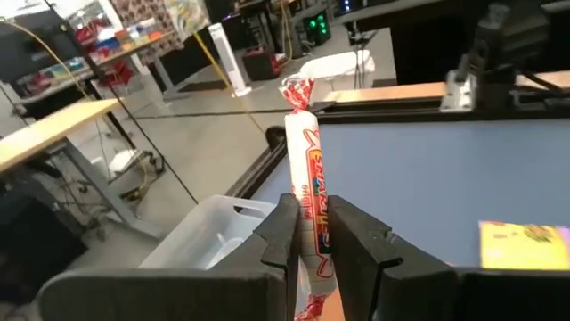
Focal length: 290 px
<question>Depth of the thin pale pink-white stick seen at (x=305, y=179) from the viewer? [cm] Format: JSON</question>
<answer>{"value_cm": 10.4}</answer>
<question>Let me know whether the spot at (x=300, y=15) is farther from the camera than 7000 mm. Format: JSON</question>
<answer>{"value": false}</answer>
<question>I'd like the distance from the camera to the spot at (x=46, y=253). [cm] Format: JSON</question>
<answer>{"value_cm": 191.7}</answer>
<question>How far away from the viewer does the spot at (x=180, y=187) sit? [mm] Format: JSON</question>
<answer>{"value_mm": 2469}</answer>
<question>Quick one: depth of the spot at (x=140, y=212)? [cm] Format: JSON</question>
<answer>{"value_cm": 233.1}</answer>
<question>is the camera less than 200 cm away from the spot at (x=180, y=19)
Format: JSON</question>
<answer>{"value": false}</answer>
